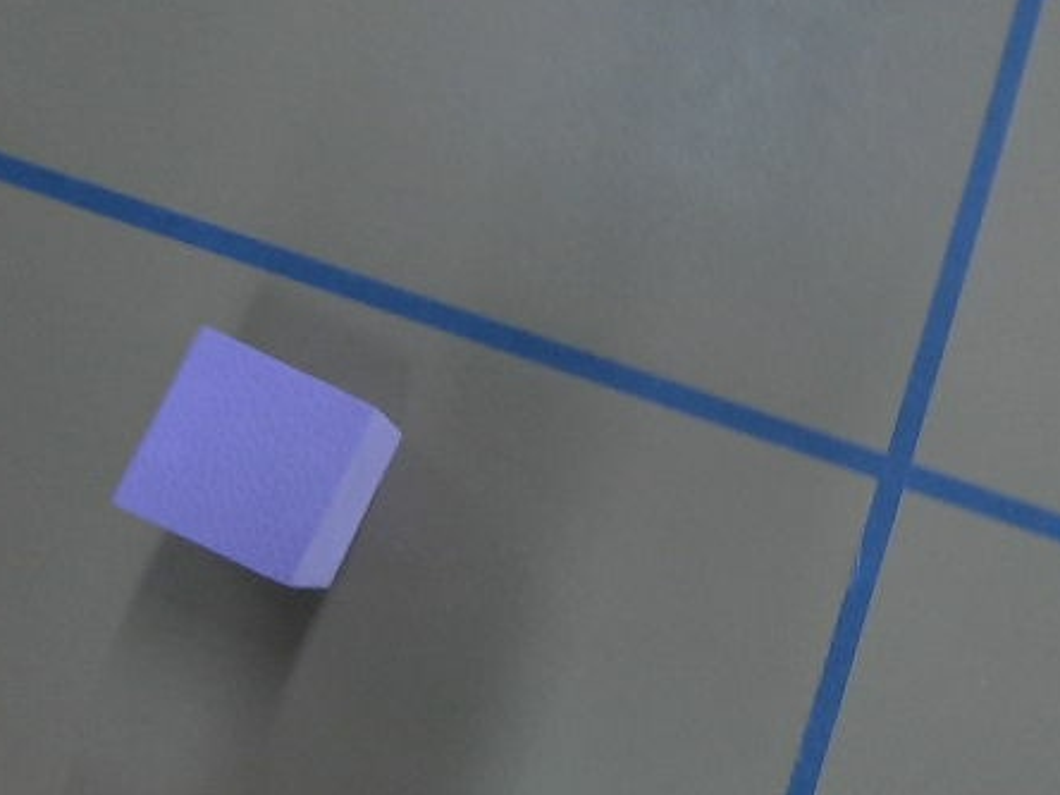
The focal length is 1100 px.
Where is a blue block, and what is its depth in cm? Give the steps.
Position in the image: (261, 461)
Edge pixels: (156, 413), (363, 512)
Apparent span = sqrt((363 - 156)^2 + (512 - 413)^2) = 229 px
Physical span: about 7.3 cm
Distance = focal length * physical span / apparent span = 1100 * 7.3 / 229 = 35.1 cm
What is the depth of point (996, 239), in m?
0.415
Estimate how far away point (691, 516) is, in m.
0.401
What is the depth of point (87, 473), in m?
0.391
